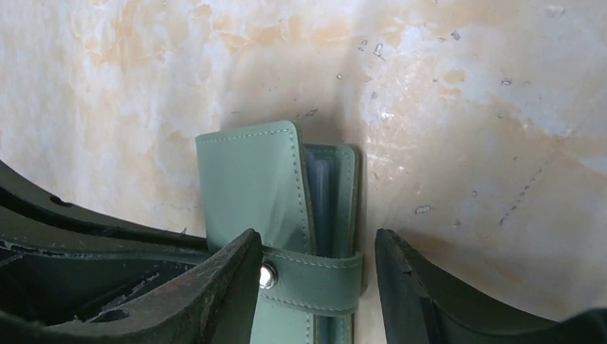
(1) What's the camera's distance to the surface at 312,214?
Solution: 0.152 m.
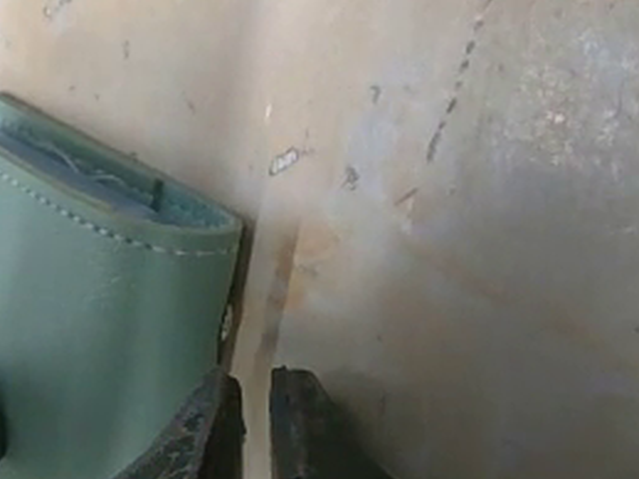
(2) What's the camera's distance to the surface at 425,255?
Solution: 0.137 m.
